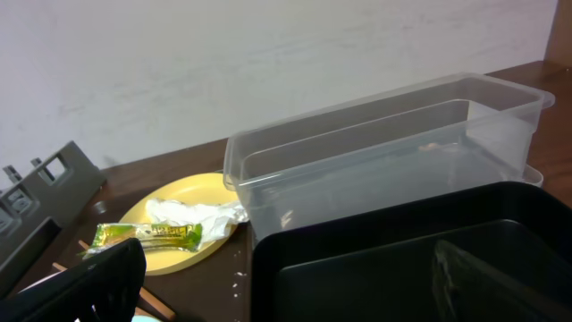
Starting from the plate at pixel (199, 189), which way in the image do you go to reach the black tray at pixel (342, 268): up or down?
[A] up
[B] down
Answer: B
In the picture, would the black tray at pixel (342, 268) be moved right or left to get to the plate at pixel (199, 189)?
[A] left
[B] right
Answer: A
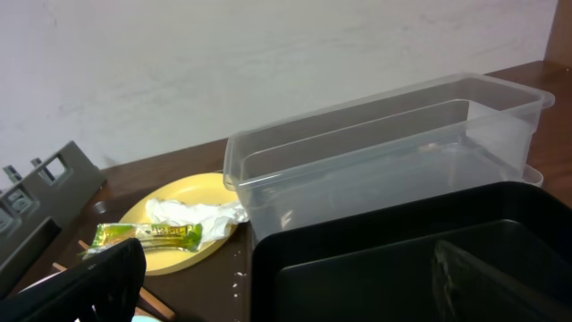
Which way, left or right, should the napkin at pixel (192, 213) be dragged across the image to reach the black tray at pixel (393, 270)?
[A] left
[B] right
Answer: B
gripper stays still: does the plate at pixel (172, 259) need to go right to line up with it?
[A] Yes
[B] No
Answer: A
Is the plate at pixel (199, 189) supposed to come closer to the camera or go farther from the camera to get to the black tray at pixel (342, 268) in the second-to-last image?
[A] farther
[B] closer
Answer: B
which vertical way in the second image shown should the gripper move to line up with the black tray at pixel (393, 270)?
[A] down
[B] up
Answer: A
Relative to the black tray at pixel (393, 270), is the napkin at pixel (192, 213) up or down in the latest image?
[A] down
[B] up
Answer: B
